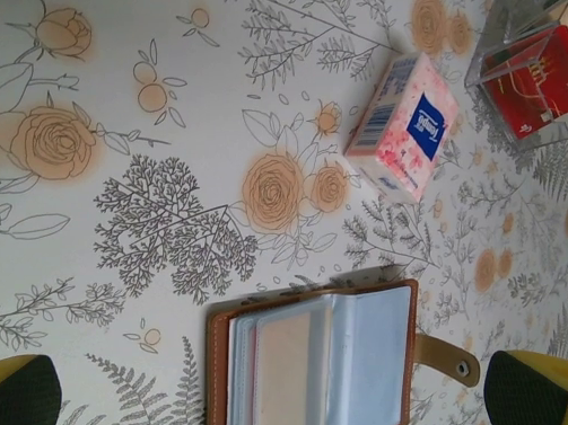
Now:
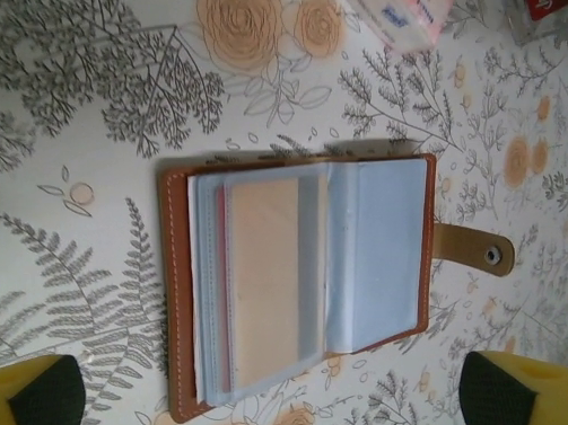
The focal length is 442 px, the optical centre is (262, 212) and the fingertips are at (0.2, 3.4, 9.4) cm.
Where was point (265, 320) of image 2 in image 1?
out of view
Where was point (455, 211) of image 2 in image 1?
[433, 317]
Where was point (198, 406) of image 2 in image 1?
out of view
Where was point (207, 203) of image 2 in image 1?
[243, 339]
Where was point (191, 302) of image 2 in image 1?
[225, 415]
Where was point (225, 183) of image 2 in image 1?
[257, 323]
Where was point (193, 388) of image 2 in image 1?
out of view
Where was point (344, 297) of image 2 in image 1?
[342, 402]
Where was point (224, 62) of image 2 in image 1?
[259, 226]
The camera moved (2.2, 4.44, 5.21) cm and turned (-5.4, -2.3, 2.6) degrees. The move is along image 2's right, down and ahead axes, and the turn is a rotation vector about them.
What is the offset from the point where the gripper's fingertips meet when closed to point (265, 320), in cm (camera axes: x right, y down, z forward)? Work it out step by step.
Same point in image 1: out of view, so can't triangulate
Depth ≈ 18.7 cm
Right of the camera = (x - centre x) × depth / focal length = (265 - 262) × 18.7 / 442 = 0.1 cm
Down from the camera = (y - centre y) × depth / focal length = (320 - 212) × 18.7 / 442 = 4.6 cm
From the fingertips = (right, down, depth) - fingertips = (0.1, 4.6, 18.7) - (0.2, 3.4, 9.4) = (-0.1, 1.2, 9.3) cm
Would closing now pinch that exact spot? no
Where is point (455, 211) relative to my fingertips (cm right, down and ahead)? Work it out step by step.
Same point in image 1: (433, 317)
Lens distortion: small
Without the rotation = (433, 317) rotated by (5.4, 2.3, -2.6) degrees = (454, 267)
Parallax in y = 267 - 211 = 56 px
Pixels from centre = 267 - 212 = 55 px
Depth = (focal length × move down - pixels from centre × move ahead) / parallax = (442 × 4.44 - 55 × 5.21) / 56 = (1962.48 - 286.55) / 56 = 1675.93 / 56 = 29.9 cm
Right of the camera = (x - centre x) × depth / focal length = (455 - 262) × 29.9 / 442 = 13.1 cm
Down from the camera = (y - centre y) × depth / focal length = (211 - 212) × 29.9 / 442 = -0.1 cm
From the fingertips = (right, down, depth) - fingertips = (13.1, -0.1, 29.9) - (0.2, 3.4, 9.4) = (12.9, -3.5, 20.5) cm
Would closing now pinch that exact spot? no
